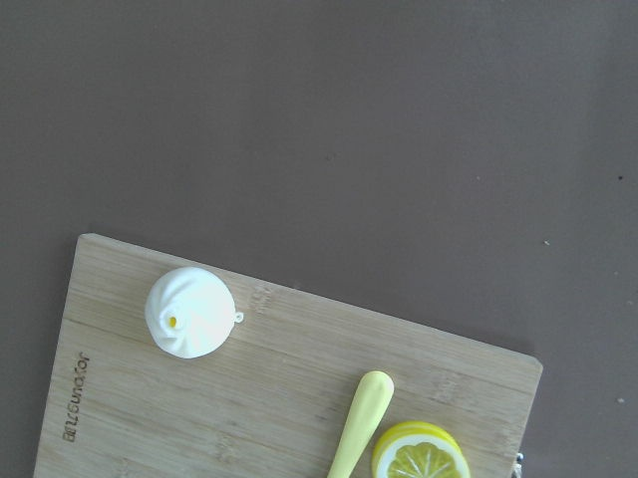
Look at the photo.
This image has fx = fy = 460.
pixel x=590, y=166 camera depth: 29.2 cm
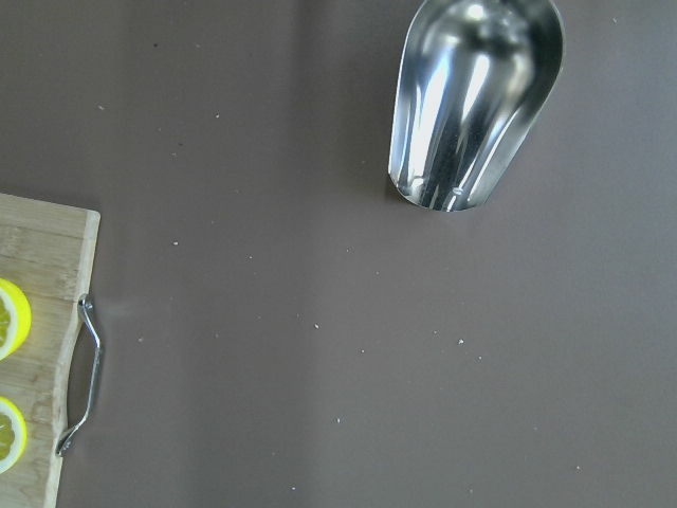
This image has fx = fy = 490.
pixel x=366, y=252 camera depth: 34.8 cm
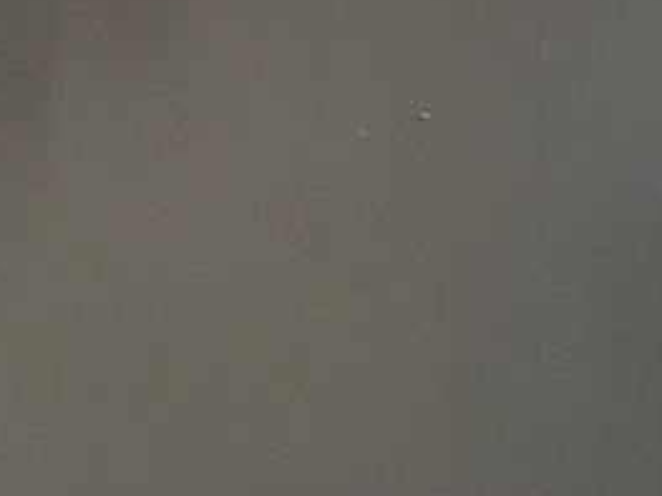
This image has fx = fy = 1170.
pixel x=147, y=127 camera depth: 39.3 cm
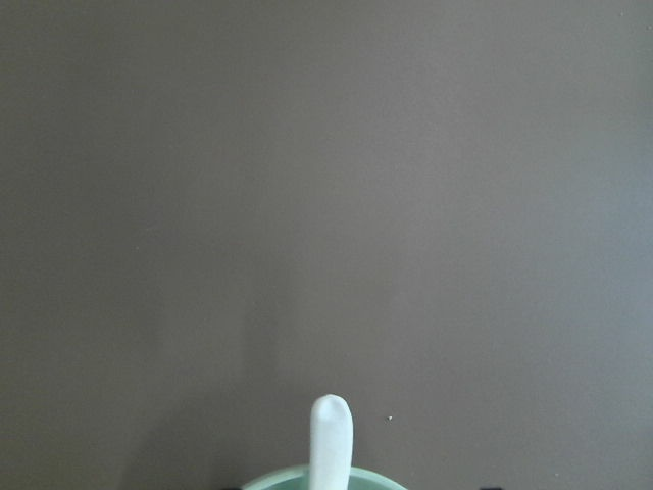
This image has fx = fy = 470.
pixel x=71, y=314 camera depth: 23.5 cm
